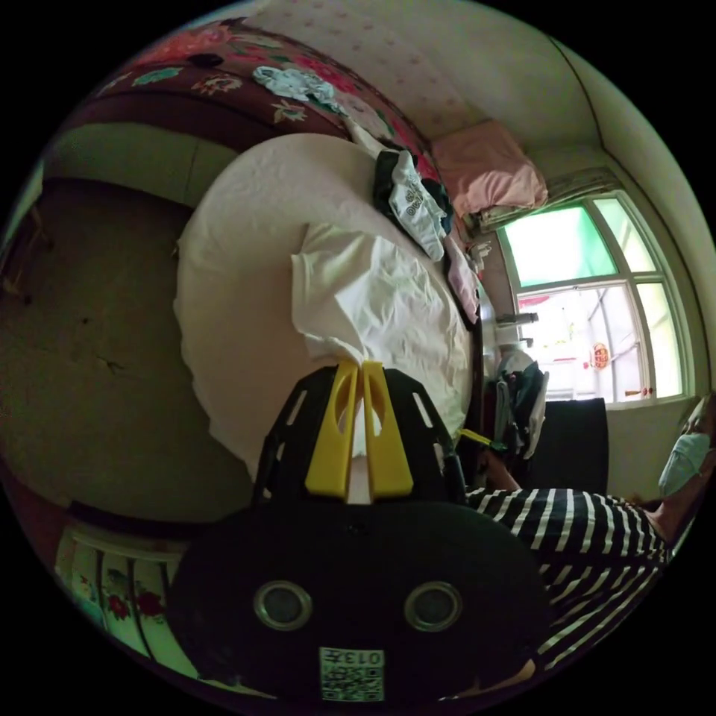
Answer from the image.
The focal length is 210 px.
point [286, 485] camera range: 60 mm
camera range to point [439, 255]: 550 mm
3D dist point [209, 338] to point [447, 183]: 1816 mm
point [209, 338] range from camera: 188 mm
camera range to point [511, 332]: 1079 mm
